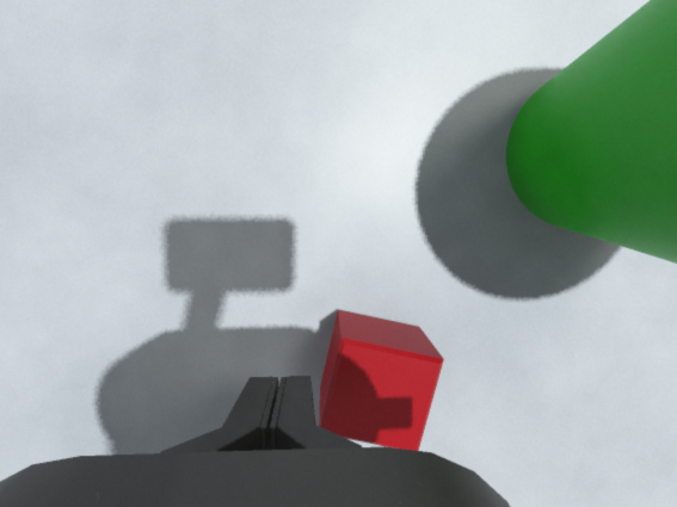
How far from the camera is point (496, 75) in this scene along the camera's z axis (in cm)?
15.0

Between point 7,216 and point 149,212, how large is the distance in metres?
0.060

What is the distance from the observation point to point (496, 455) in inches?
6.80

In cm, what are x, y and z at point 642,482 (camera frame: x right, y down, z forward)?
(14.1, 10.6, 17.7)

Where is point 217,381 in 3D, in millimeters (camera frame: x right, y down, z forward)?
(-54, 57, 163)

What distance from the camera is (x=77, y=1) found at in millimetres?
140

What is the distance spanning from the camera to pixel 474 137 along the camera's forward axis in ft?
0.501

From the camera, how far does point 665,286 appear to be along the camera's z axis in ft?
0.539

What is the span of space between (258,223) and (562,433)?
16.6 centimetres

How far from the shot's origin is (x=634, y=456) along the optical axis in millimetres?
175

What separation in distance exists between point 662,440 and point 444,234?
0.458ft

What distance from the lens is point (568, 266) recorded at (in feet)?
0.530

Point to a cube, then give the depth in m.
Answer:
(379, 381), 0.127 m

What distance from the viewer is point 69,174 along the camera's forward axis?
148 mm

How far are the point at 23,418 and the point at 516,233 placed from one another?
233 millimetres

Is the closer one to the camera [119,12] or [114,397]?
[119,12]

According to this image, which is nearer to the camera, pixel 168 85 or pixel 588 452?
pixel 168 85
